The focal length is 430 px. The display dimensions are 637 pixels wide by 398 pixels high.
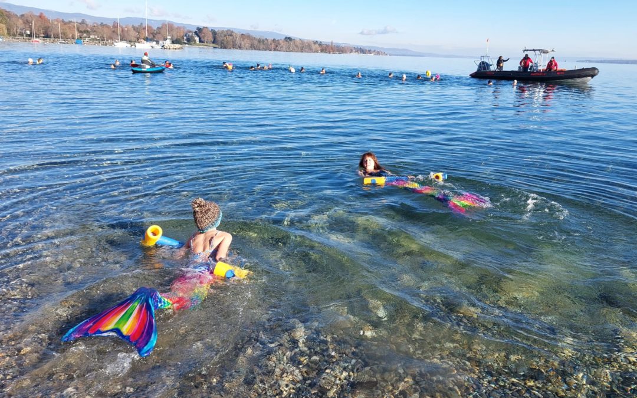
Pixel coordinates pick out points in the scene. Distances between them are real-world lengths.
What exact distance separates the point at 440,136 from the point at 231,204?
9987 millimetres

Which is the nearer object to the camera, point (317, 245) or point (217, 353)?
point (217, 353)

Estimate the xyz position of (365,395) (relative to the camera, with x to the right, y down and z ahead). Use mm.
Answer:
(435, 1800, 3918)

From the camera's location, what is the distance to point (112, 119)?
1639 centimetres

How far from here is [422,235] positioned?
24.3 ft

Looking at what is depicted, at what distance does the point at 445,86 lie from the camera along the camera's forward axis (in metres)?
37.3

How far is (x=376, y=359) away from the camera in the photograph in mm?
4363

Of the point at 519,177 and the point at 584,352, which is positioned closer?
the point at 584,352

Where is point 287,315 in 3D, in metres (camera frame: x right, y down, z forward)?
(-0.37, 1.38, 5.08)

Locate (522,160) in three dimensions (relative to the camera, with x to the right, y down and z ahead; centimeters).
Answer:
(597, -114, 1250)

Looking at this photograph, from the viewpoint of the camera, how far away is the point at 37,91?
2300 cm

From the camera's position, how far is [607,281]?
19.4 ft

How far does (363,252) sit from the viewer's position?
22.2ft

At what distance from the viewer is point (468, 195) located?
8.76m

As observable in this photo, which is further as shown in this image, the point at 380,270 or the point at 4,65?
the point at 4,65

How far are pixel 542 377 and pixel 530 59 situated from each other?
138 feet

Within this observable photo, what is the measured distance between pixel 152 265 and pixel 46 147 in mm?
7936

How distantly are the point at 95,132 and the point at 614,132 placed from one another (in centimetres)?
1933

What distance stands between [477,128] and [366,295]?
14249 millimetres

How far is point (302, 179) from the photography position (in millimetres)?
10398

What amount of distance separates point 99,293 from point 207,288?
4.32 ft

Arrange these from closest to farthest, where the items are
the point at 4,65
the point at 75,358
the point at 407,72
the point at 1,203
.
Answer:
1. the point at 75,358
2. the point at 1,203
3. the point at 4,65
4. the point at 407,72

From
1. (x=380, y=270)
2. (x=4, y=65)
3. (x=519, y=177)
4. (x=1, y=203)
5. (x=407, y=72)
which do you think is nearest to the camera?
(x=380, y=270)
